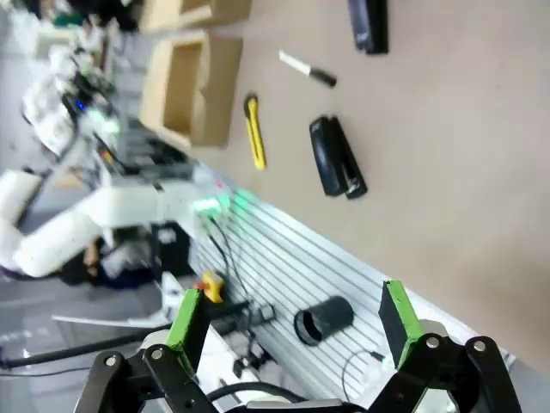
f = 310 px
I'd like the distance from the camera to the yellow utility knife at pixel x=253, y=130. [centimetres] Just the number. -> 56.3
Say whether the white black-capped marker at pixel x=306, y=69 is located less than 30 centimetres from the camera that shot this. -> no
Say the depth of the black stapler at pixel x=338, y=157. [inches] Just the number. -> 15.6
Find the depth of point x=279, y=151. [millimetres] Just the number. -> 532
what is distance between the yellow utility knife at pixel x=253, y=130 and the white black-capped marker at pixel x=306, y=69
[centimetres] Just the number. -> 15.7
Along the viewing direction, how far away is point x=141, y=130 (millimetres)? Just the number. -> 2114
